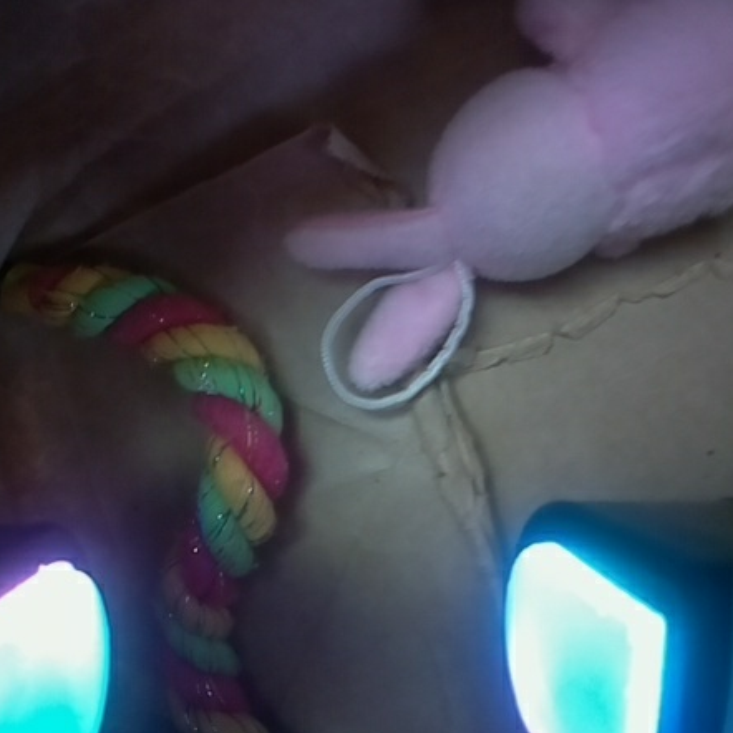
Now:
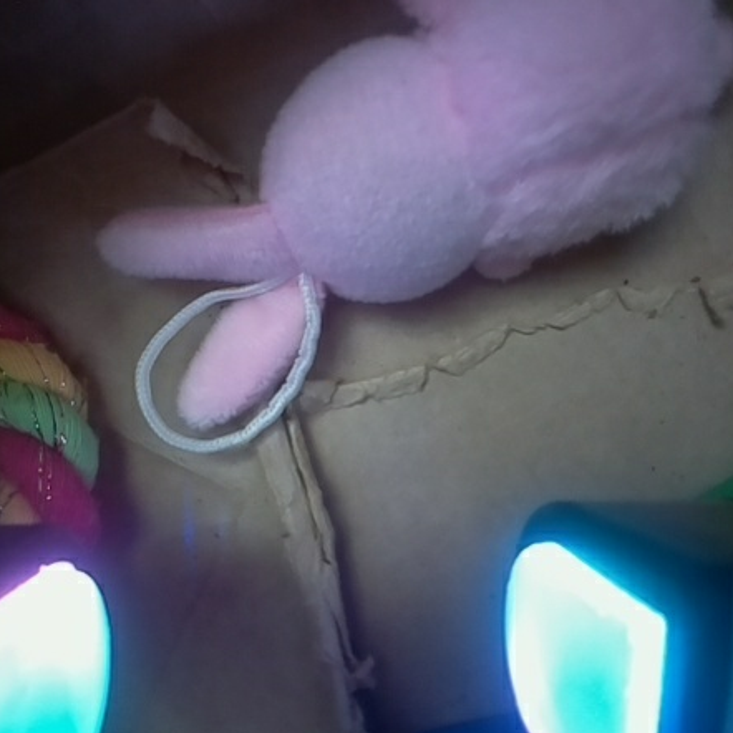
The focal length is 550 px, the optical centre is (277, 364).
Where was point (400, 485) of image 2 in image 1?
[532, 432]
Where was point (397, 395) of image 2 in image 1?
[527, 357]
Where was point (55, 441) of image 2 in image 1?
[254, 405]
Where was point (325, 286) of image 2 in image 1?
[475, 269]
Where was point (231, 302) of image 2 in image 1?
[393, 286]
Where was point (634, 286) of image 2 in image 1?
[725, 258]
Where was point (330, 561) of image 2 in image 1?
[482, 493]
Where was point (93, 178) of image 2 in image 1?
[266, 189]
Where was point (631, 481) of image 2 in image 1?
[727, 421]
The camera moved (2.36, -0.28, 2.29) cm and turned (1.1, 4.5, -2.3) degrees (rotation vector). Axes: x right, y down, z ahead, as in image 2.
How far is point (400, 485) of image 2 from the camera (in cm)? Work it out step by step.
In image 1: (532, 432)
Lens distortion: small
With the camera's turn undone = (532, 432) rotated by (-1.1, -4.5, 2.3) degrees = (479, 449)
Parallax in x = 479 − 400 = 79 px
Pixels from centre = 479 − 277 = 202 px
Depth = (focal length × move right − pixels from centre × move ahead) ÷ parallax = (550 × 2.36 − 202 × 2.29) ÷ 79 = (1298 − 462.58) ÷ 79 = 835.42 ÷ 79 = 10.6 cm
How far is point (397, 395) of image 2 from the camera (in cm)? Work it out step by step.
In image 1: (527, 357)
Lens distortion: small
With the camera's turn undone = (527, 357) rotated by (-1.1, -4.5, 2.3) degrees = (476, 376)
Parallax in x = 476 − 397 = 79 px
Pixels from centre = 476 − 277 = 199 px
Depth = (focal length × move right − pixels from centre × move ahead) ÷ parallax = (550 × 2.36 − 199 × 2.29) ÷ 79 = (1298 − 455.71) ÷ 79 = 842.29 ÷ 79 = 10.7 cm
